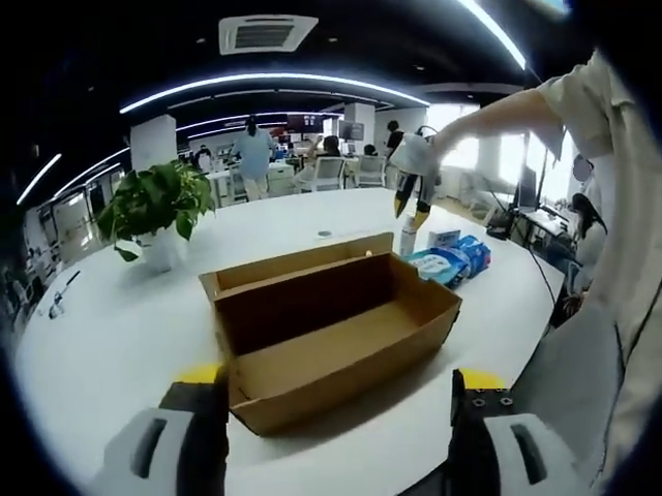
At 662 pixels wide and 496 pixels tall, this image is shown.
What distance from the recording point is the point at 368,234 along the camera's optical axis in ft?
2.168

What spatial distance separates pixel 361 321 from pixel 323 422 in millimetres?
176

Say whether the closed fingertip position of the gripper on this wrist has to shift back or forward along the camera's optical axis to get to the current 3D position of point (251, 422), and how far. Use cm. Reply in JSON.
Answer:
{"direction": "forward", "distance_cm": 3.1}

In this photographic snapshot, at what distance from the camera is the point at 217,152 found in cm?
463.7

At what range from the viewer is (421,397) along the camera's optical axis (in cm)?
22.9

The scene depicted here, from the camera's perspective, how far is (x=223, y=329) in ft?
0.803

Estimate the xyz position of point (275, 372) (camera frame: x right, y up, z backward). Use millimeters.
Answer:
(-87, -138, -257)

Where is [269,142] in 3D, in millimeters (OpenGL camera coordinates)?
(-905, 1601, -2313)

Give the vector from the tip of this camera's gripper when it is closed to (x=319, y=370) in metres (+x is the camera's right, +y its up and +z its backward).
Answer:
(-0.026, -0.084, -0.140)

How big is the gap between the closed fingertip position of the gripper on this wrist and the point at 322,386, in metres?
0.075

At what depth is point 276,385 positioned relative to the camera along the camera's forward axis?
0.786ft

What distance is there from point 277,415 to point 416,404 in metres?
0.165

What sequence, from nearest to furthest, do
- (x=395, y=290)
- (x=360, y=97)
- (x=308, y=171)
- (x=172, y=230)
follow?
(x=395, y=290) < (x=172, y=230) < (x=308, y=171) < (x=360, y=97)

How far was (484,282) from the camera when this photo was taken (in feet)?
1.471

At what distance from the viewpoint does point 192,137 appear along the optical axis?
4.221 m

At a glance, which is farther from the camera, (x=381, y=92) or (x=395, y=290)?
(x=381, y=92)

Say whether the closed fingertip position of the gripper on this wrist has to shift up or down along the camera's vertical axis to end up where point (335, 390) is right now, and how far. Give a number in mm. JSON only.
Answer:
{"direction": "down", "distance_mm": 68}

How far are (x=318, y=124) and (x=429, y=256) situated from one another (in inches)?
127.59

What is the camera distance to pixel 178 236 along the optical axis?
0.473 metres

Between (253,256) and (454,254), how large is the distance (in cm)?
49.6

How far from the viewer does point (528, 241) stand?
5.151 feet

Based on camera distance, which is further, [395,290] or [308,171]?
[308,171]

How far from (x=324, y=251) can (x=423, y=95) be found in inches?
210.25

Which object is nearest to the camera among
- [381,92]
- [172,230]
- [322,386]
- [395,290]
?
[322,386]

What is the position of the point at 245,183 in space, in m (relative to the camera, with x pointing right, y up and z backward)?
(-1.241, 1.110, -2.489)

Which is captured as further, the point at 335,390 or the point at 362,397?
the point at 362,397
